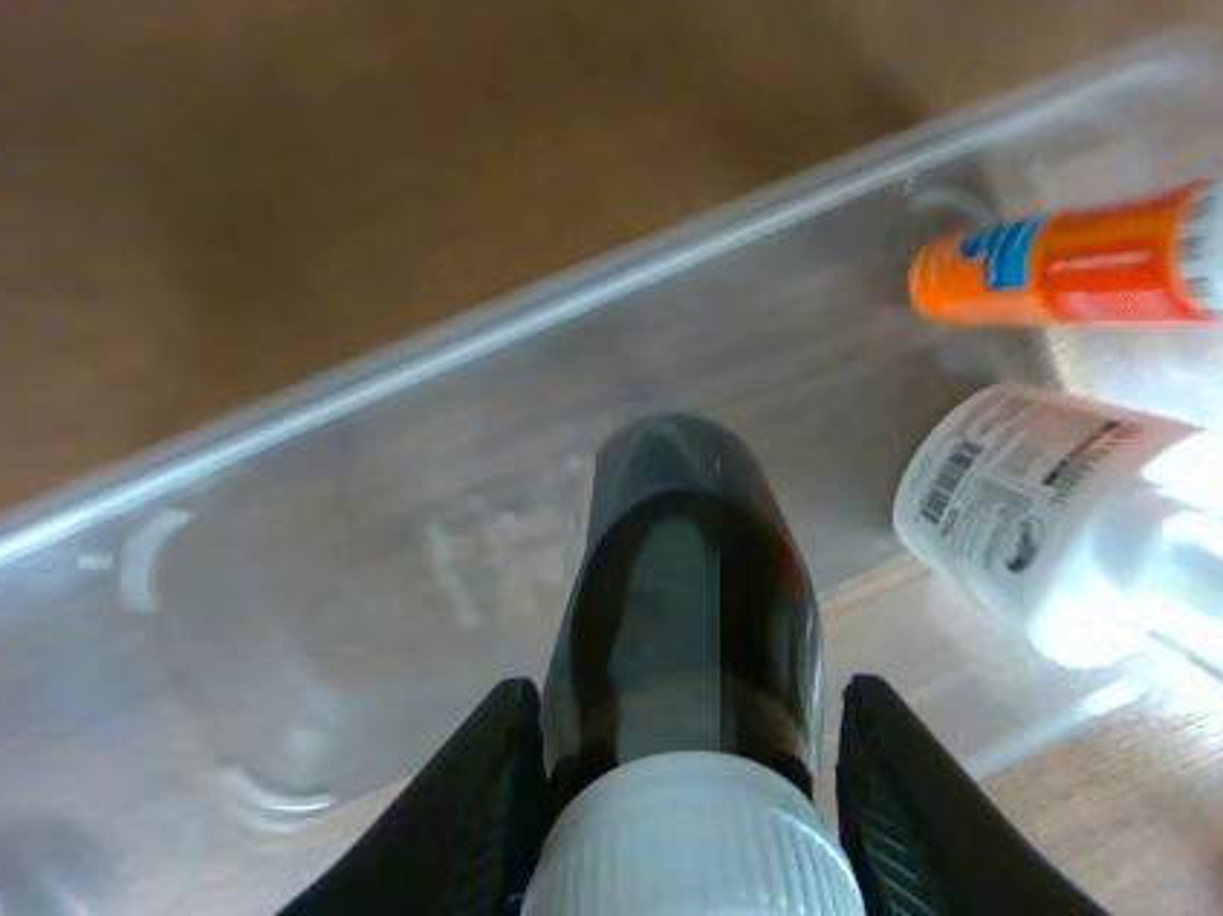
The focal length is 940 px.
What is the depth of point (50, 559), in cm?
26.3
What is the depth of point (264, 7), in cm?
25.4
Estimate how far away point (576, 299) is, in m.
0.273
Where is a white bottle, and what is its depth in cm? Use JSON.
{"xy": [1120, 570], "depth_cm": 18.7}
